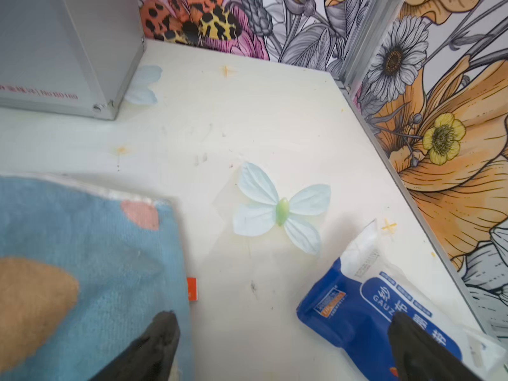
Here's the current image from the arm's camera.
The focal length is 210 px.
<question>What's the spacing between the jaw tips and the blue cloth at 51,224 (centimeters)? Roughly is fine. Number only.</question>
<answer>16</answer>
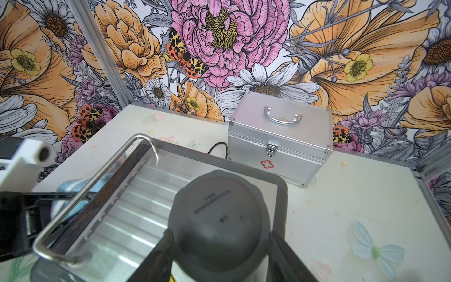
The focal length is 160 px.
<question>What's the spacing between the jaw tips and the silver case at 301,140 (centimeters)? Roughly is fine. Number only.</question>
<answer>35</answer>
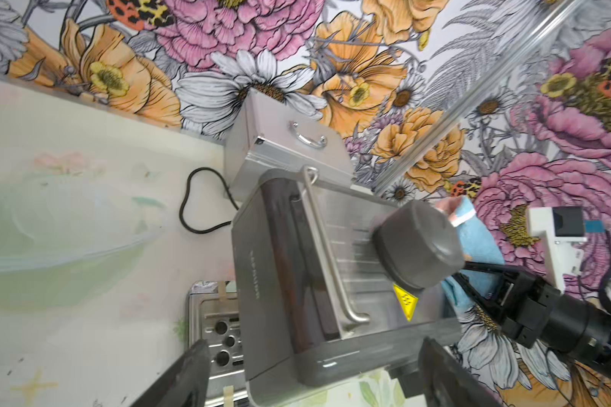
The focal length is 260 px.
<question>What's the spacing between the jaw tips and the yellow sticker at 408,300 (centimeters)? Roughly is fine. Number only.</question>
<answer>16</answer>
